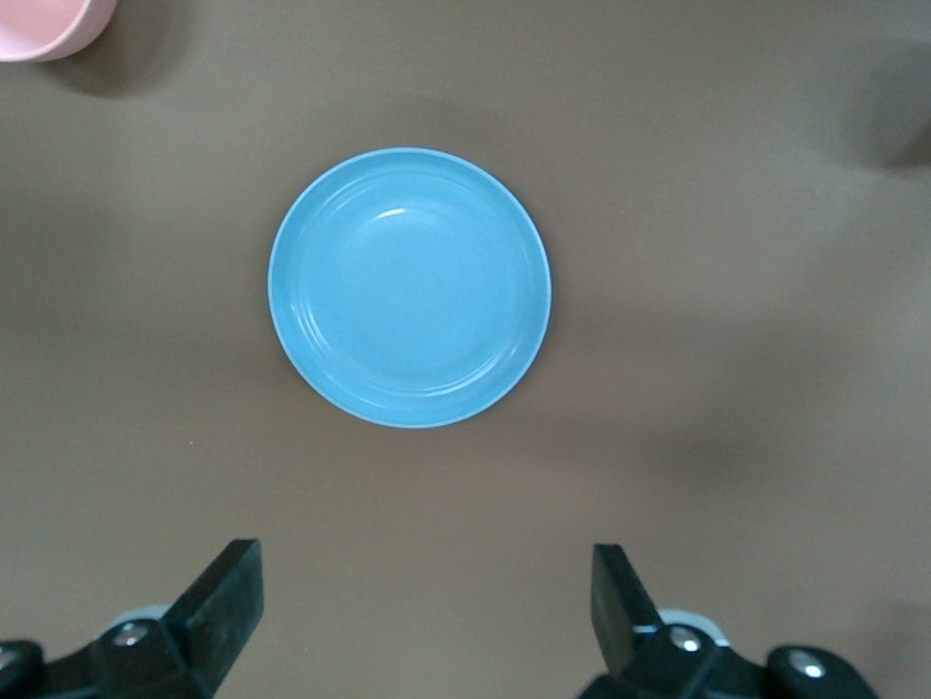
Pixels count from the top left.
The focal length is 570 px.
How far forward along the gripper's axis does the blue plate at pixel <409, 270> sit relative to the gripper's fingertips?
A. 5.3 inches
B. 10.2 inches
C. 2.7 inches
B
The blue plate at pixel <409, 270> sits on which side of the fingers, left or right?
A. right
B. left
B
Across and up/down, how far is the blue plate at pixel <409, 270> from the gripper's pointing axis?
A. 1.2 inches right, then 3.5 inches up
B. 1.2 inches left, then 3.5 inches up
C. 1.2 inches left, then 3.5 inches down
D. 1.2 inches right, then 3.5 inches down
B
